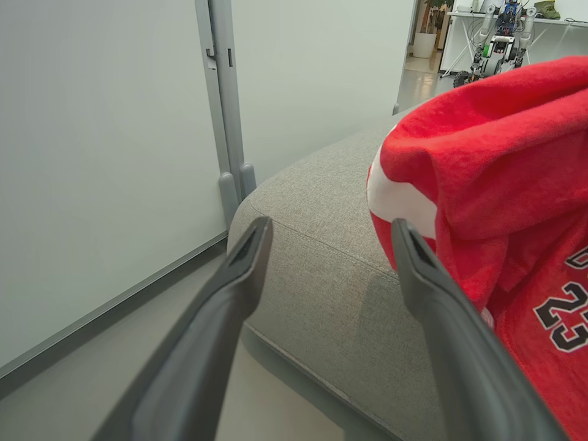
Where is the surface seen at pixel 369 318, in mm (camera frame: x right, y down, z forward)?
(84, 108, 328)

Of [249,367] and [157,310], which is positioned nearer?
[249,367]

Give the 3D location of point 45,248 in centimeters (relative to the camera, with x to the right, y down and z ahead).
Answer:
(-39.2, 4.4, 50.2)

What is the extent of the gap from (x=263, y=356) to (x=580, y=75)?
610 mm

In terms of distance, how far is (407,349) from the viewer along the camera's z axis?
12.04 inches

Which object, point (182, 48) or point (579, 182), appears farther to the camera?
point (182, 48)

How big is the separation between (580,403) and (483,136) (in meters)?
0.156

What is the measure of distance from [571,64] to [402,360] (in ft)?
0.970

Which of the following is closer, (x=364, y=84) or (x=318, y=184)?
(x=318, y=184)

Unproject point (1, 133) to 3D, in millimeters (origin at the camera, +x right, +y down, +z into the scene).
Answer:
(-383, -114, 407)

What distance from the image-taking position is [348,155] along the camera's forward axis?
50.5cm

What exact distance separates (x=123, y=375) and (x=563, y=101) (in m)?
0.708

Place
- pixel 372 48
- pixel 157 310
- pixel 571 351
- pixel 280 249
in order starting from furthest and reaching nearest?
pixel 372 48, pixel 157 310, pixel 280 249, pixel 571 351

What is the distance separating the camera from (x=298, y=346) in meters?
0.435

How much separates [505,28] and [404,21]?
7.003 ft

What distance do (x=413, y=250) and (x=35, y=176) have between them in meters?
0.556

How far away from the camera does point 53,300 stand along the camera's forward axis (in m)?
0.541

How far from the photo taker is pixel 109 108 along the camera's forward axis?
0.496 meters

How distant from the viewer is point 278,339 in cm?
46.6

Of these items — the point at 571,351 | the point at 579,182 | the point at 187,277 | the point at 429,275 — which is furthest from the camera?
the point at 187,277

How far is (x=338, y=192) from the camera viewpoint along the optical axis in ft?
1.365

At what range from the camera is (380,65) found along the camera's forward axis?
3.650 feet

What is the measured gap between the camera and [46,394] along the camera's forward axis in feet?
1.785
